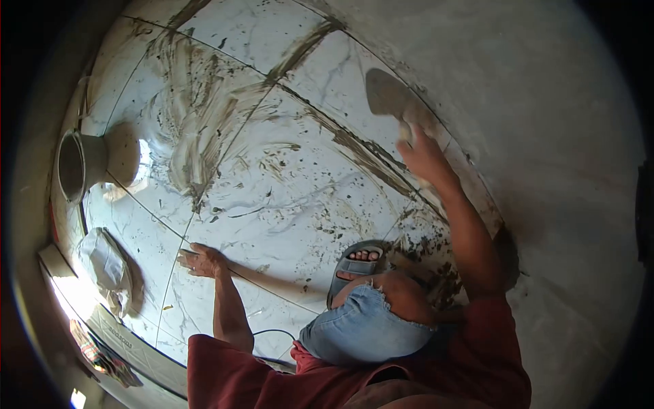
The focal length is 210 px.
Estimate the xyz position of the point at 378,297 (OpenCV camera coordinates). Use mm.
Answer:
(56, 101, 235)

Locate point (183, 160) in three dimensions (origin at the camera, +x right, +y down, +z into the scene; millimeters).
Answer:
(-406, -145, 449)

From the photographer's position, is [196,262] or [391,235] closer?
[196,262]

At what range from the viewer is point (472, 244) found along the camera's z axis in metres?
0.277

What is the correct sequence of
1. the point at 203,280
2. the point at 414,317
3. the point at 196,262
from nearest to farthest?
the point at 414,317, the point at 196,262, the point at 203,280

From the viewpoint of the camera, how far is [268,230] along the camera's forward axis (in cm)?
54.3

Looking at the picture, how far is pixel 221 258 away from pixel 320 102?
0.498 m

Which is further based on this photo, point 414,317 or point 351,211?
point 351,211

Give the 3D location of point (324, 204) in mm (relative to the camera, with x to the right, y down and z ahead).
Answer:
(-23, -24, 553)

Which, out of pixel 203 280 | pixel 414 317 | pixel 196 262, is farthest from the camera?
pixel 203 280

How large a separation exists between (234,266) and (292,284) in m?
0.184

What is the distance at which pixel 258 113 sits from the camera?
18.10 inches

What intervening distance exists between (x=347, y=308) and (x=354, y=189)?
1.144 ft

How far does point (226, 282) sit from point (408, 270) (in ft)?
1.828

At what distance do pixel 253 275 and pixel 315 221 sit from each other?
25.0cm

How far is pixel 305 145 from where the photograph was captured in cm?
50.2

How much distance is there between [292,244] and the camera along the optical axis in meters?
0.565

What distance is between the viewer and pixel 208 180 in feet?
1.573

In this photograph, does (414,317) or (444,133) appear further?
(444,133)

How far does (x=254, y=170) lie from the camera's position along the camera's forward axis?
496 mm

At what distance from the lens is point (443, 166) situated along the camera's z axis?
30.6 cm

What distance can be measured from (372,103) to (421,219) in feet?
1.313

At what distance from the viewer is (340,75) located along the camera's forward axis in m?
0.466
